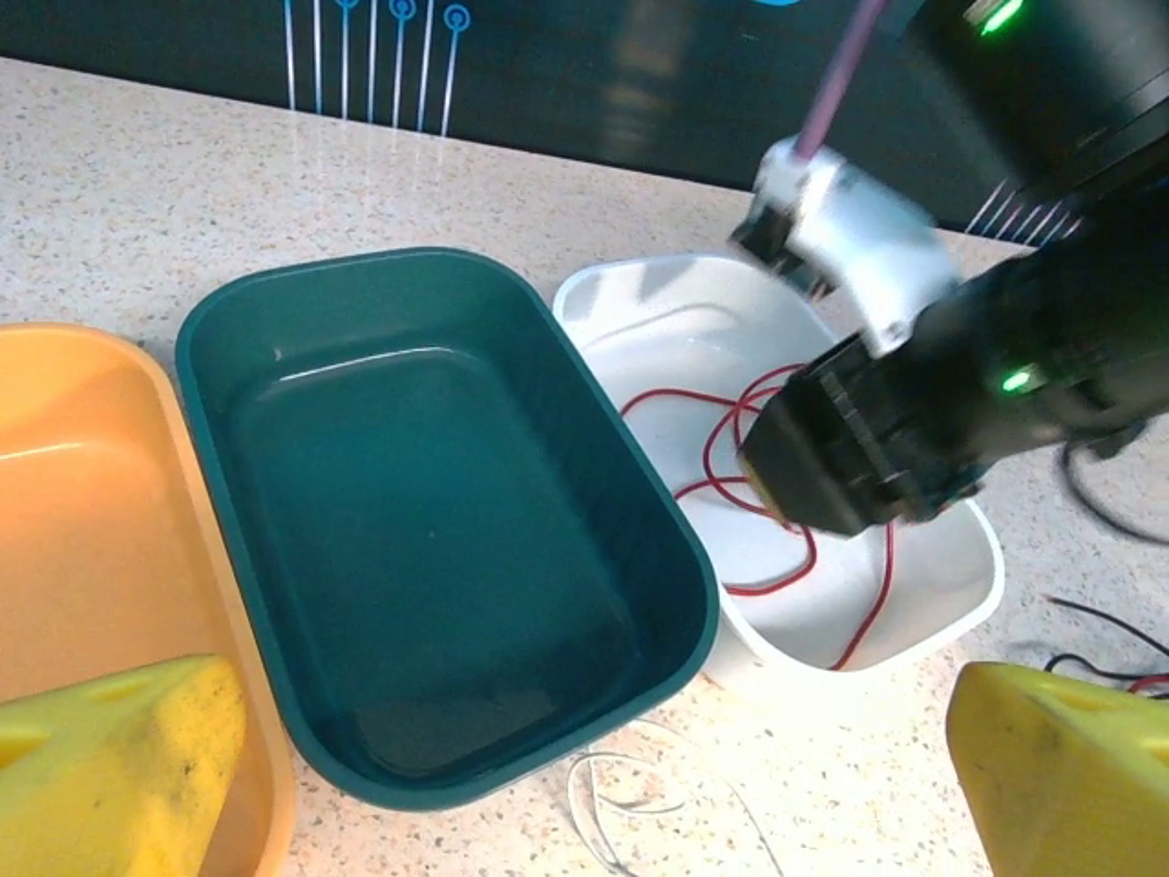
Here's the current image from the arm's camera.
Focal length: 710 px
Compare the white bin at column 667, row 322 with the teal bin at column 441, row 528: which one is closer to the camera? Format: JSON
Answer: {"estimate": "teal bin"}
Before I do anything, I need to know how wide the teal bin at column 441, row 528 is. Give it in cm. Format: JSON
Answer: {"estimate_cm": 16.4}
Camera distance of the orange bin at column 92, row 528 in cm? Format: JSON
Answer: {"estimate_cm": 29.4}
